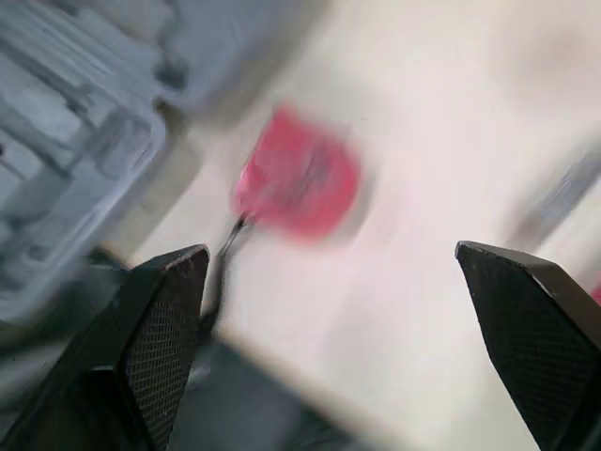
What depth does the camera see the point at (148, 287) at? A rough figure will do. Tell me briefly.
Along the camera's viewing axis, the point at (148, 287) is 7 cm out.
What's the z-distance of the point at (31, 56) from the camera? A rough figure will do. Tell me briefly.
Relative to the camera, the point at (31, 56) sits at a depth of 20 cm.
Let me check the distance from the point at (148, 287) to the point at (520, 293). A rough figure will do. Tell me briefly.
The straight-line distance between the point at (148, 287) and the point at (520, 293) is 7 cm.
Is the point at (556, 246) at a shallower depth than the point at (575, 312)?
No.
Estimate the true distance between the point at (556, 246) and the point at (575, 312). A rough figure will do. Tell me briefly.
From the point at (556, 246) to the point at (575, 312) it is 18 cm.
